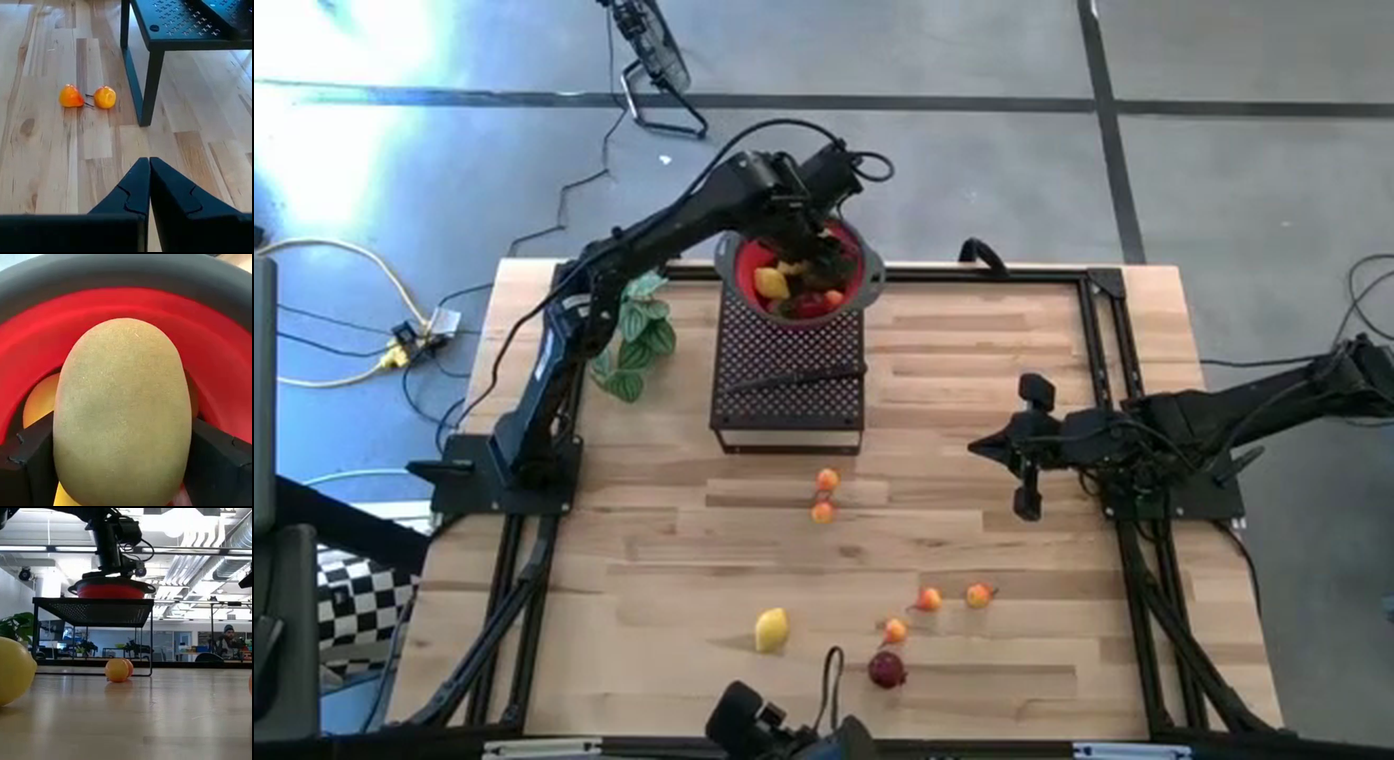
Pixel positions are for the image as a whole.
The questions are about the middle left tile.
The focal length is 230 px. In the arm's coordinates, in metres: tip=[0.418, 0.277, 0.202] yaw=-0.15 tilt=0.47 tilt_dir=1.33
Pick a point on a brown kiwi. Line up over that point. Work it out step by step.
Brown kiwi: pixel (115, 395)
Spot straight below the gripper: (117, 421)
Error right in the picture ≈ -0.006 m
Error up in the picture ≈ 0.010 m
Picture right, in the arm's axes = (cos(yaw), sin(yaw)) = (cos(-0.15), sin(-0.15)) = (0.989, -0.149)
Picture up, in the arm's axes = (-sin(yaw), cos(yaw)) = (0.149, 0.989)
Move = error right · picture right + error up · picture up = -0.006 · (0.989, -0.149) + 0.010 · (0.149, 0.989) = (-0.004, 0.011) m
New position = tip + move = (0.418, 0.277) + (-0.004, 0.011) = (0.414, 0.288) m
Length of the move = √((-0.004)² + 0.011²) = 0.012 m
Lined up to begin with (within 0.02 m)? 0.012 < 0.02, so yes
